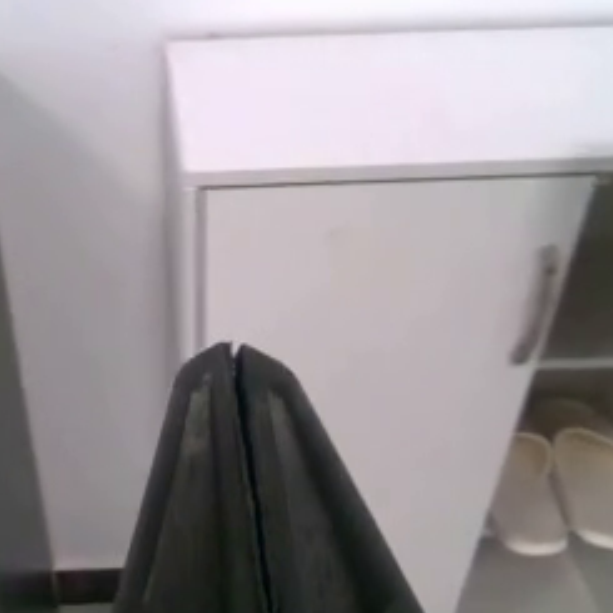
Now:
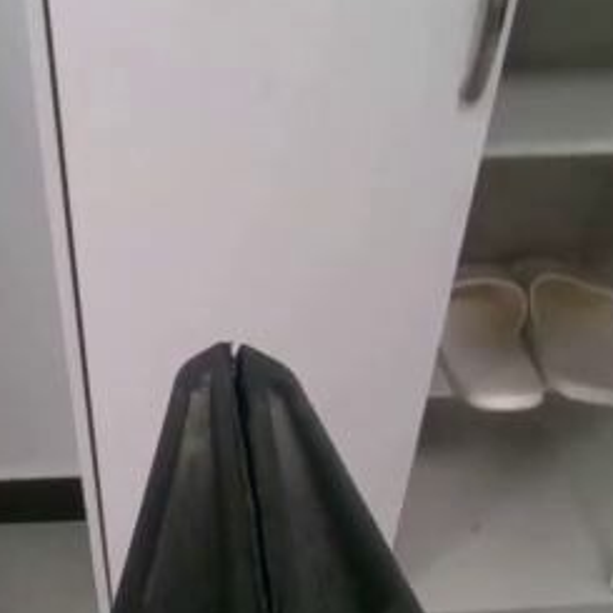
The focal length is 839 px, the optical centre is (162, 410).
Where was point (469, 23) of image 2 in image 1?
[525, 313]
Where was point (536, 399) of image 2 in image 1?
[562, 545]
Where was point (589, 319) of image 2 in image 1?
[605, 461]
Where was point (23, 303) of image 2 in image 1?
[115, 431]
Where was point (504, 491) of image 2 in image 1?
[529, 593]
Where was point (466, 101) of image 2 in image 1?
[520, 362]
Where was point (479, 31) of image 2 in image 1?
[532, 318]
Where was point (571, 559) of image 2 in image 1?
out of view
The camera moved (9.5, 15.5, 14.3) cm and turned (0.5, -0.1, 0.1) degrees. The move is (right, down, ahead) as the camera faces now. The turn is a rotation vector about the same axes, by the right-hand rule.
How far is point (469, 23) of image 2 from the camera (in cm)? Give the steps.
In image 1: (525, 313)
Lens distortion: small
Without the rotation = (525, 313) rotated by (-0.5, 0.1, -0.1) degrees = (526, 320)
Shift in y = 320 - 23 = 297 px
Pixels from centre = 320 - 410 = -90 px
Depth = (focal length * move down - pixels from centre * move ahead) / shift = (839 * 15.5 - (-90) * 14.3) / 297 = (13004.5 - (-1287)) / 297 = 14291.5 / 297 = 48.1 cm
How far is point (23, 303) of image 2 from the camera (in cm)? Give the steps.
In image 1: (115, 431)
Lens distortion: small
Without the rotation = (115, 431) rotated by (-0.5, 0.1, -0.1) degrees = (117, 438)
Shift in y = 438 - 303 = 135 px
Pixels from centre = 438 - 410 = 28 px
Depth = (focal length * move down - pixels from centre * move ahead) / shift = (839 * 15.5 - 28 * 14.3) / 135 = (13004.5 - 400.4) / 135 = 12604.1 / 135 = 93.4 cm
